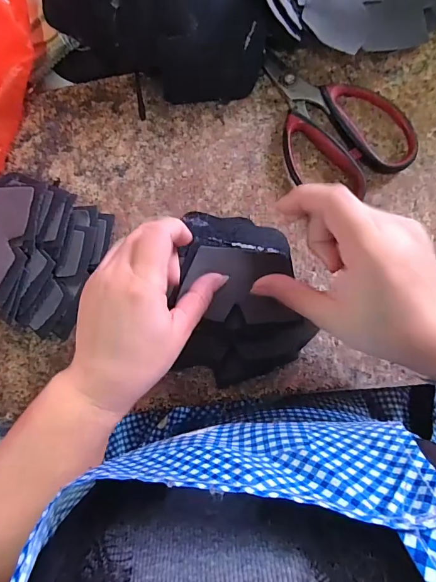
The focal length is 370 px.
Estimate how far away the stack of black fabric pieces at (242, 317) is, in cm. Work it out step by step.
Opposite edges: (227, 217), (227, 387)
Physical span ~ 13.5 cm
Apparent span = 387 - 217 = 170 px
Distance from the camera = focal length * physical span / apparent span = 370 * 13.5 / 170 = 29.4 cm
